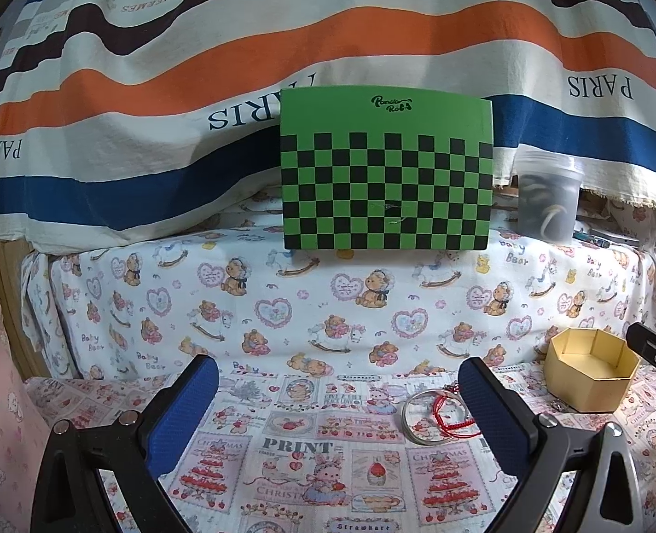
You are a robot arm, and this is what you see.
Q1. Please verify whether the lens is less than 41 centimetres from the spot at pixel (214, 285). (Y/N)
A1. Y

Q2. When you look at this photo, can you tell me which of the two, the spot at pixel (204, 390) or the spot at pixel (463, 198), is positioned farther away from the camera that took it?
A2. the spot at pixel (463, 198)

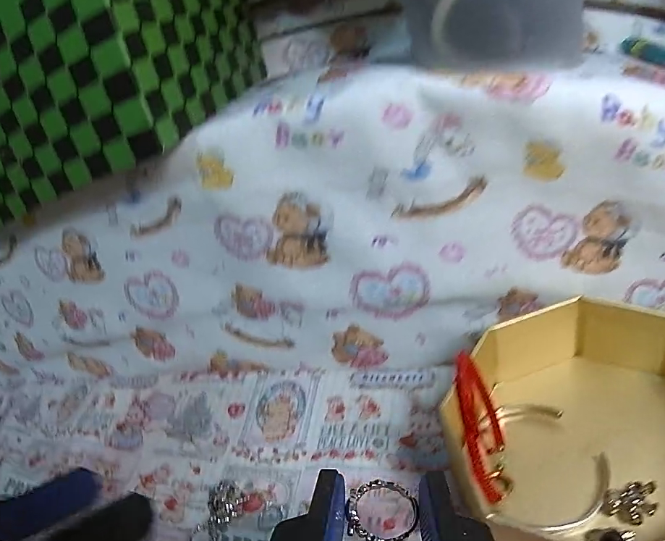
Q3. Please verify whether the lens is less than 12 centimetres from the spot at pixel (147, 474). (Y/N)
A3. N

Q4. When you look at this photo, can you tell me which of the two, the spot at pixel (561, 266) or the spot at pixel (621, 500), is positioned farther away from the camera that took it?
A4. the spot at pixel (561, 266)

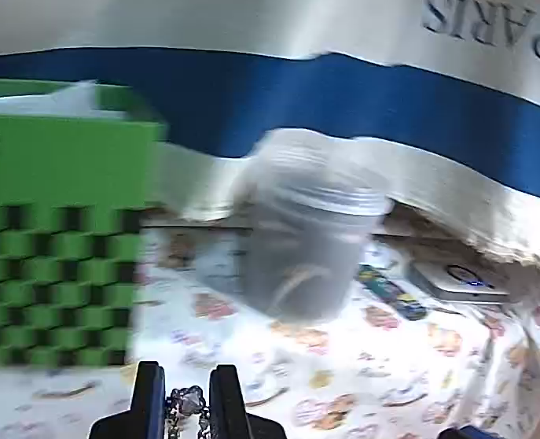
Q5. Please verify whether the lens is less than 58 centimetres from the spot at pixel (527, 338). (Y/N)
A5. Y

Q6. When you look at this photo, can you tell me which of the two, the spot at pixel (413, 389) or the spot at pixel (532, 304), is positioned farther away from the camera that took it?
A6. the spot at pixel (532, 304)

